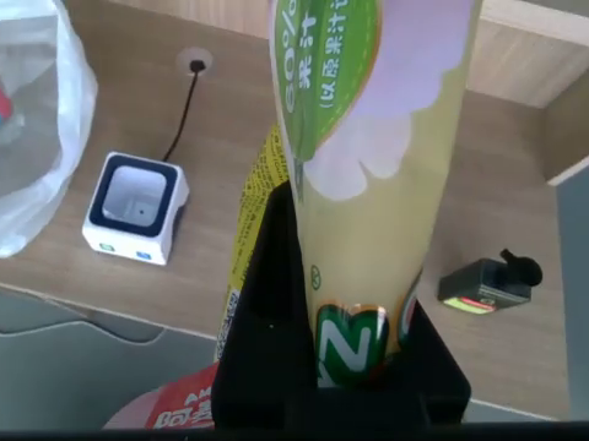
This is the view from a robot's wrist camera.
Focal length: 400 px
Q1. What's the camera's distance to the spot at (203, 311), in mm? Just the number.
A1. 486

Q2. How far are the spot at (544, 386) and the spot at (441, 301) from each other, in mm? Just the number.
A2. 167

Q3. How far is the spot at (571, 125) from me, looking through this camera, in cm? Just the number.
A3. 56.8

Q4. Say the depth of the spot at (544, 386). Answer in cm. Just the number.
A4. 53.1

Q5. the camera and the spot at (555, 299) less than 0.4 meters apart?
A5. Nope.

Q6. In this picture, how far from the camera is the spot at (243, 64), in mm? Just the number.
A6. 609

